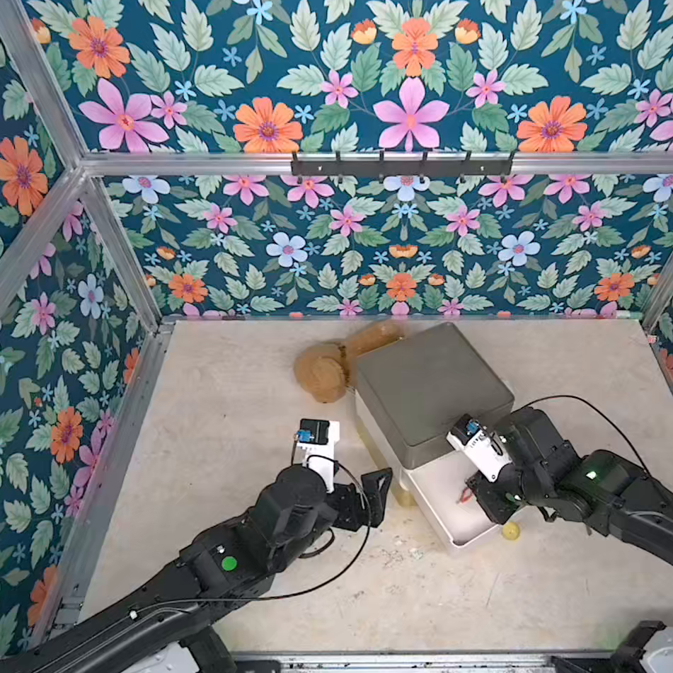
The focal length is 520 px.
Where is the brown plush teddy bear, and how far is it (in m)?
(327, 369), 0.993 m
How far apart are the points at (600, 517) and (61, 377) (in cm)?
91.4
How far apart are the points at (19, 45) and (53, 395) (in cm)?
55.6
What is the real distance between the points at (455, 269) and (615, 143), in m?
0.39
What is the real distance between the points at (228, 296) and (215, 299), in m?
0.03
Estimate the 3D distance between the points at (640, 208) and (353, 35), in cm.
65.3
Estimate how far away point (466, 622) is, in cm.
81.4
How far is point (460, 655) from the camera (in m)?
0.80
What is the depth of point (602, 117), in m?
0.90
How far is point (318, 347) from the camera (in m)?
1.07
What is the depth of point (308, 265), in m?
1.16
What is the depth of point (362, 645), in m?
0.79
